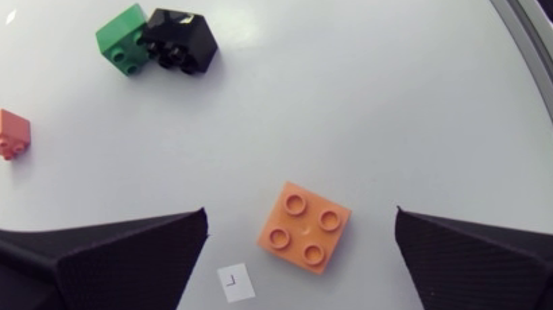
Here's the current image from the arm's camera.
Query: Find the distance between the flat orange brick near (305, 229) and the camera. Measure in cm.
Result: Roughly 12.7 cm from the viewpoint.
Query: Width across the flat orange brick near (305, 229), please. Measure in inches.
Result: 1.2 in, roughly.
